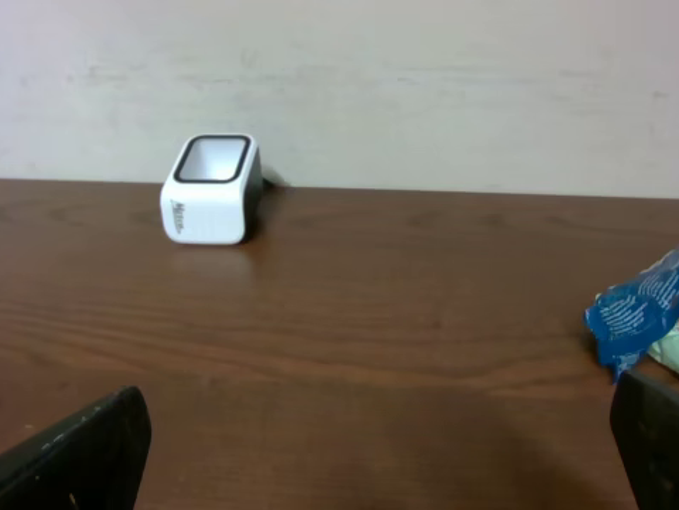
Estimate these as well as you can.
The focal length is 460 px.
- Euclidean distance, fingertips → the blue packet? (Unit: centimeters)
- 29.0 cm.
